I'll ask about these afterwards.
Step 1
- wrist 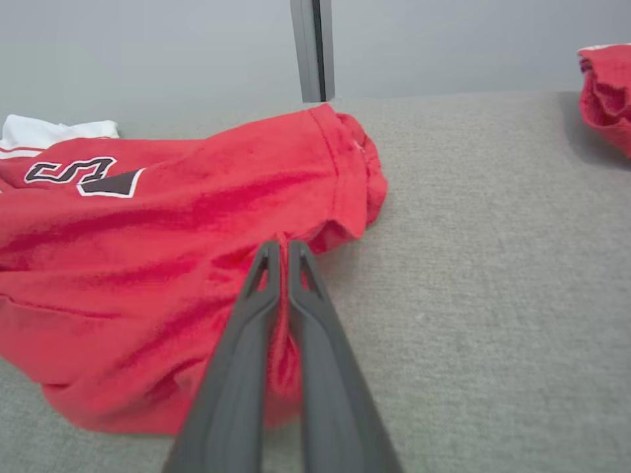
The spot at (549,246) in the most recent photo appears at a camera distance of 16.5 cm.
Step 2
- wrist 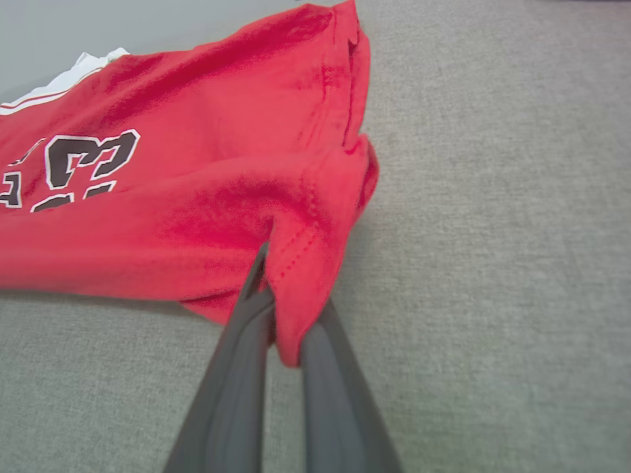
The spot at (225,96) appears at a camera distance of 19.7 cm.
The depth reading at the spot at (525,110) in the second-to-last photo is 27.6 cm.
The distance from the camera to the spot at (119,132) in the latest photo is 21.4 cm.
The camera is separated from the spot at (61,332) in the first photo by 13.2 cm.
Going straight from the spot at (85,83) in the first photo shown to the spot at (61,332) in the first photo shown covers 75.0 cm.
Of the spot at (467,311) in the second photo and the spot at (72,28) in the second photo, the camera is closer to the spot at (467,311) in the second photo.
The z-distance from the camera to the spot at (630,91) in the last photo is 15.5 cm.
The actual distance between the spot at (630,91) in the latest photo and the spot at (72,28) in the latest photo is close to 95.1 cm.
